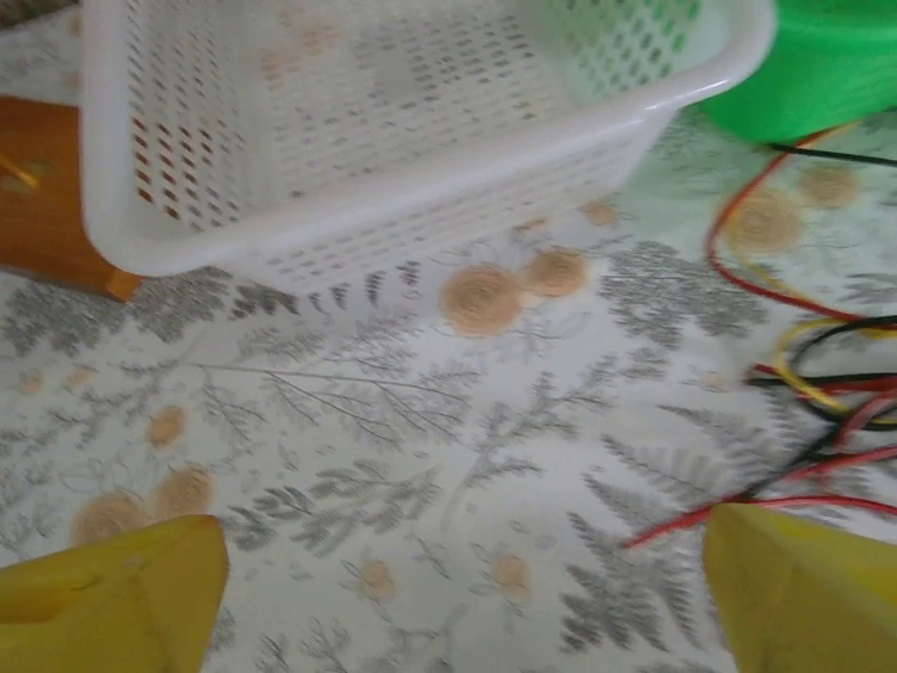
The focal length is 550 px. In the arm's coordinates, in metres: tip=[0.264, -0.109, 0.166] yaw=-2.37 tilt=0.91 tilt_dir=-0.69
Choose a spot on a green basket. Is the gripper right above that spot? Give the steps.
Green basket: at (827, 76)
Spot straight below the gripper: (511, 576)
Offset right in the picture ≈ 0.142 m
Offset up in the picture ≈ 0.180 m
Picture right, in the arm's axes = (cos(yaw), sin(yaw)) = (cos(-2.37), sin(-2.37)) = (-0.717, -0.697)
Picture up, in the arm's axes = (-sin(yaw), cos(yaw)) = (0.697, -0.717)
Move = offset right × picture right + offset up × picture up = 0.142 × (-0.717, -0.697) + 0.180 × (0.697, -0.717) = (0.024, -0.228) m
Target = tip + move = (0.264, -0.109) + (0.024, -0.228) = (0.288, -0.337) m
Length of the move = √(0.024² + (-0.228)²) = 0.229 m
Lined up (within 0.02 m)? 0.229 ≥ 0.02, so no
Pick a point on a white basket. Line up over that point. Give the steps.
White basket: at (297, 146)
Spot straight below the gripper: (511, 576)
Offset right in the picture ≈ -0.118 m
Offset up in the picture ≈ 0.244 m
Picture right, in the arm's axes = (cos(yaw), sin(yaw)) = (cos(-2.37), sin(-2.37)) = (-0.717, -0.697)
Picture up, in the arm's axes = (-sin(yaw), cos(yaw)) = (0.697, -0.717)
Move = offset right × picture right + offset up × picture up = -0.118 × (-0.717, -0.697) + 0.244 × (0.697, -0.717) = (0.255, -0.093) m
Target = tip + move = (0.264, -0.109) + (0.255, -0.093) = (0.519, -0.202) m
Length of the move = √(0.255² + (-0.093)²) = 0.271 m
Lined up to begin with (within 0.02 m)? 0.271 ≥ 0.02, so no
